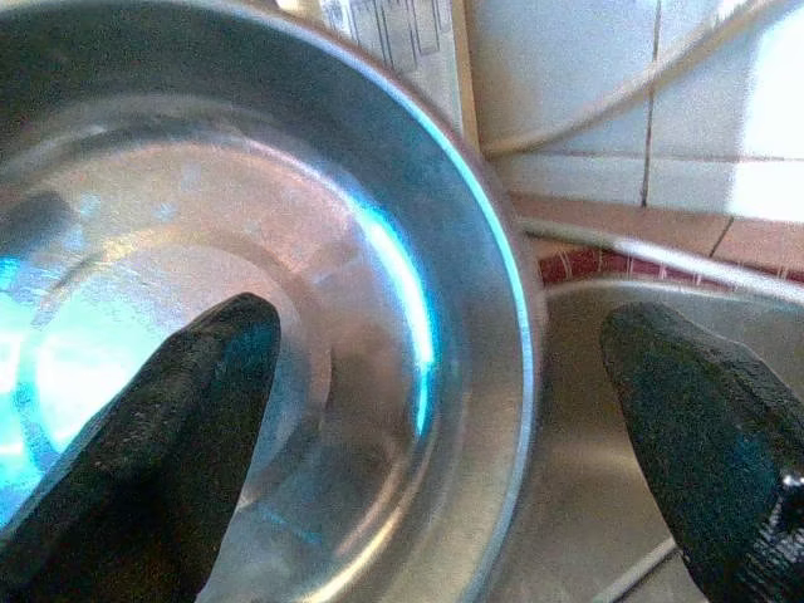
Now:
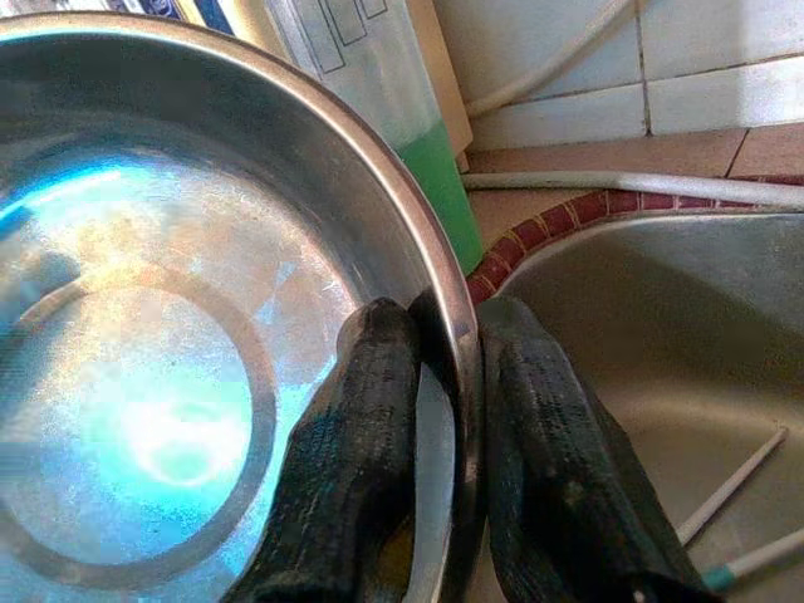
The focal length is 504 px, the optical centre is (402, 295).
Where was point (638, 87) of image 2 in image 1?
[641, 161]
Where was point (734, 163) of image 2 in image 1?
[718, 246]
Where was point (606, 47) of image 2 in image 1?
[618, 119]
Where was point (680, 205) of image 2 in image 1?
[665, 275]
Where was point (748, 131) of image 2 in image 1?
[732, 219]
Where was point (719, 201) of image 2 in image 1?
[700, 278]
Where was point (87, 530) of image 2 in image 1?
hidden
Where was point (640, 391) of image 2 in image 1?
[599, 442]
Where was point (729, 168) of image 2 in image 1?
[713, 249]
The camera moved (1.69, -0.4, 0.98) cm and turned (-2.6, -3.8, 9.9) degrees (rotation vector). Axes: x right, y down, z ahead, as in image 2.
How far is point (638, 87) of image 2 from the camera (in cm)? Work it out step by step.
Match in image 1: (641, 161)
Lens distortion: small
With the camera's turn undone = (641, 161) rotated by (2.6, 3.8, -9.9) degrees = (657, 87)
Disparity in x = 657 - 638 = 19 px
Pixels from centre = 657 - 402 = 255 px
Depth = (focal length * move right - pixels from centre * move ahead) / disparity = (504 * 1.69 - 255 * 0.98) / 19 = (851.76 - 249.9) / 19 = 601.86 / 19 = 31.7 cm
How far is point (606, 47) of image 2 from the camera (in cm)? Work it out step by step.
Match in image 1: (618, 119)
Lens distortion: small
With the camera's turn undone = (618, 119) rotated by (2.6, 3.8, -9.9) degrees = (626, 48)
Disparity in x = 626 - 606 = 20 px
Pixels from centre = 626 - 402 = 224 px
Depth = (focal length * move right - pixels from centre * move ahead) / disparity = (504 * 1.69 - 224 * 0.98) / 20 = (851.76 - 219.52) / 20 = 632.24 / 20 = 31.6 cm
